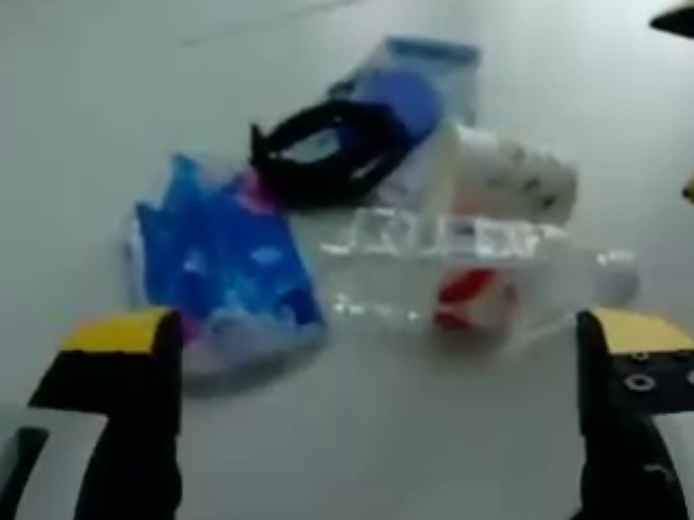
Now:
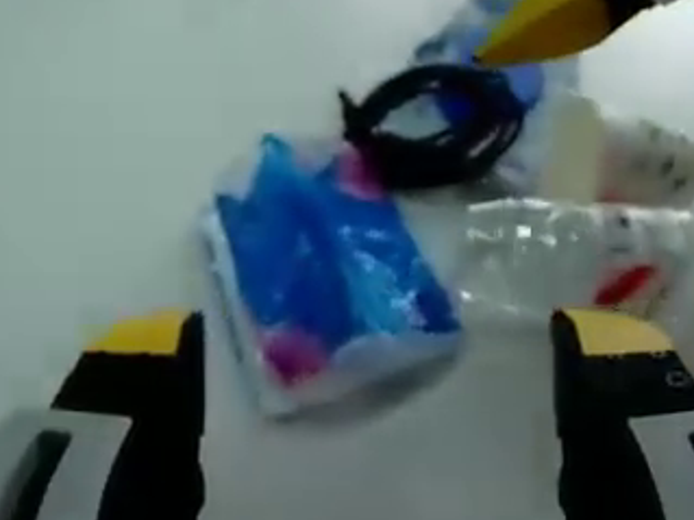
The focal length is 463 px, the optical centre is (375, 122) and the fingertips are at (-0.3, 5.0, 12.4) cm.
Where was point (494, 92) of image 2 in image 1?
[387, 124]
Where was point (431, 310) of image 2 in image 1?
[301, 305]
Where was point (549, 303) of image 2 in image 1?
[401, 303]
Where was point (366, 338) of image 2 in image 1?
[245, 328]
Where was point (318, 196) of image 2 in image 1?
[218, 209]
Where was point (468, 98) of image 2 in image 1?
[360, 130]
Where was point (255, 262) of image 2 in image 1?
[161, 262]
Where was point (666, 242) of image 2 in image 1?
[514, 252]
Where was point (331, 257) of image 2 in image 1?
[224, 260]
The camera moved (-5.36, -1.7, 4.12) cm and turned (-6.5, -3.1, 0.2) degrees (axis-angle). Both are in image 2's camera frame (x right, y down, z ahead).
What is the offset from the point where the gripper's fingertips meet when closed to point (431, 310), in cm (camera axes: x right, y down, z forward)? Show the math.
Match in image 1: (301, 305)
Lens distortion: too large to triangulate
Depth by eye ≈ 20.6 cm
Right of the camera ≈ 2.7 cm
Down from the camera ≈ 8.9 cm
Offset = (right, down, depth) - fingertips = (2.7, 8.9, 20.6) - (-0.3, 5.0, 12.4) = (3.0, 3.9, 8.2) cm
Between the fingers? no
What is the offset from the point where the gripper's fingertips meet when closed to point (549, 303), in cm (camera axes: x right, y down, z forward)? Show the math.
Match in image 1: (401, 303)
Lens distortion: too large to triangulate
Depth by eye ≈ 19.1 cm
Right of the camera ≈ 8.0 cm
Down from the camera ≈ 8.3 cm
Offset = (right, down, depth) - fingertips = (8.0, 8.3, 19.1) - (-0.3, 5.0, 12.4) = (8.3, 3.3, 6.7) cm
Between the fingers? no
